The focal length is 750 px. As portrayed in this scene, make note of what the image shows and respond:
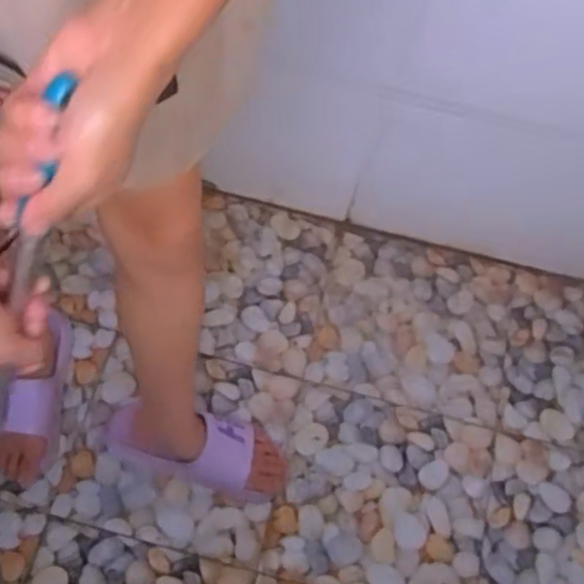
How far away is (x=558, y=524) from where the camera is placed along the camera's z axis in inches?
43.37

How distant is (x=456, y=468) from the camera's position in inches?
44.47

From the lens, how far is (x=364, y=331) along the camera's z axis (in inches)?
48.84

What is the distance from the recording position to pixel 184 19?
37.4cm

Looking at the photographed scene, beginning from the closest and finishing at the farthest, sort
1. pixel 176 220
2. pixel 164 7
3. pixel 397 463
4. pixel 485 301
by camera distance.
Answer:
pixel 164 7 → pixel 176 220 → pixel 397 463 → pixel 485 301

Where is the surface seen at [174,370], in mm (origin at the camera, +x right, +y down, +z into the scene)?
(-139, 93, 873)

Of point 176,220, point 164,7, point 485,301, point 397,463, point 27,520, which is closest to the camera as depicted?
point 164,7

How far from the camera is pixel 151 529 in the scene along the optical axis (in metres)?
1.02

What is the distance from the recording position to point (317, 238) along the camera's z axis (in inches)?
51.90

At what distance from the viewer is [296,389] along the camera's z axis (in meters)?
1.17

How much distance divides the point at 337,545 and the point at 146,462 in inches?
11.84

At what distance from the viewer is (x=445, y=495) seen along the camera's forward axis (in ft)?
3.63

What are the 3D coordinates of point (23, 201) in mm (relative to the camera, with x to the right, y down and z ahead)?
(-151, -51, 419)

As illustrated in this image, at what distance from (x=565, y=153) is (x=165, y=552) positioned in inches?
34.08

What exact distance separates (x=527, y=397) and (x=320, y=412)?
33.3 cm

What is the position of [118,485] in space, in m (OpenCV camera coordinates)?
(-0.251, 0.280, 1.046)

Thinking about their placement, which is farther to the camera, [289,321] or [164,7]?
[289,321]

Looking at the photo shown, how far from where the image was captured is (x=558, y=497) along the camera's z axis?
1122 millimetres

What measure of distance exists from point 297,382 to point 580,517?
46.0 centimetres

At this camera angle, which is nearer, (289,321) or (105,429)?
(105,429)

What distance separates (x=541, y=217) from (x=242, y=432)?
0.62 m

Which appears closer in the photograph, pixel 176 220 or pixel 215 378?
pixel 176 220

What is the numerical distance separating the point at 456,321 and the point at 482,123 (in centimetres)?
31.5
